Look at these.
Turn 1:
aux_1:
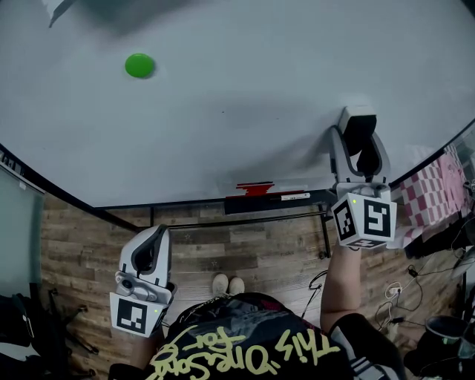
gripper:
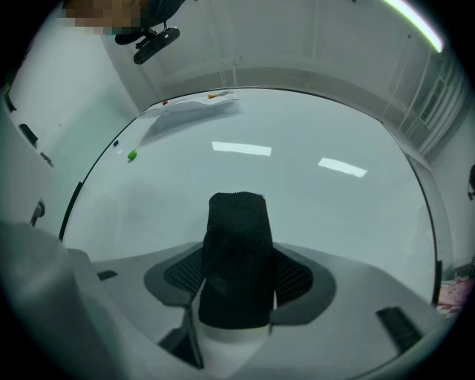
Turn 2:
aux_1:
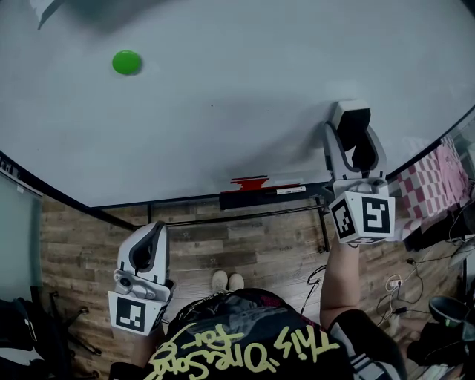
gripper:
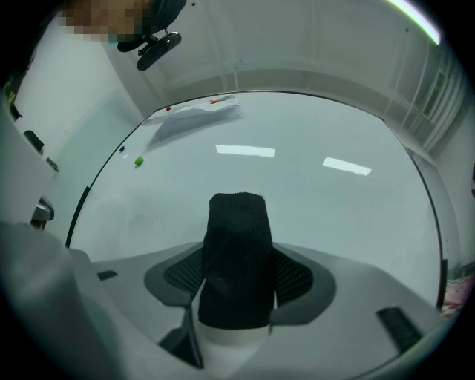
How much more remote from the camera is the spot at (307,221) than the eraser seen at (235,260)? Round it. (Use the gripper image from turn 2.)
0.02m behind.

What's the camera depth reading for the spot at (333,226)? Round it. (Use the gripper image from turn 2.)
About 0.10m.

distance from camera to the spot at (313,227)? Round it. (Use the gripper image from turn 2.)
It's 0.11m away.

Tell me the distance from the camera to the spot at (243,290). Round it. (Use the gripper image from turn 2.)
0.08m or so.

